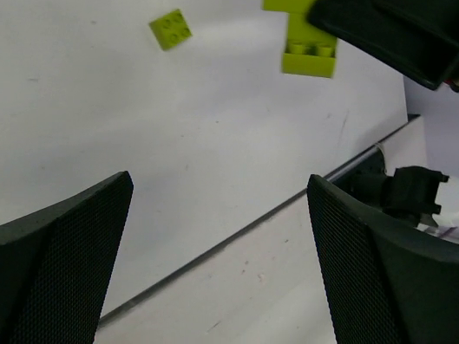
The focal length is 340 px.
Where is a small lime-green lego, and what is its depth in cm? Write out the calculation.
Pixel: (172, 31)
Edge pixels: (156, 37), (186, 22)
Size in the image = √((186 − 156)² + (37 − 22)²) = 34 px
Actual size ≈ 3.5 cm
Depth = focal length × actual size ÷ size in the image = 340 × 3.5 ÷ 34 = 35.0 cm
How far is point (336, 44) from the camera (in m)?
0.199
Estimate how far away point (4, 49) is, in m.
0.276
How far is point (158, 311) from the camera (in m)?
0.373
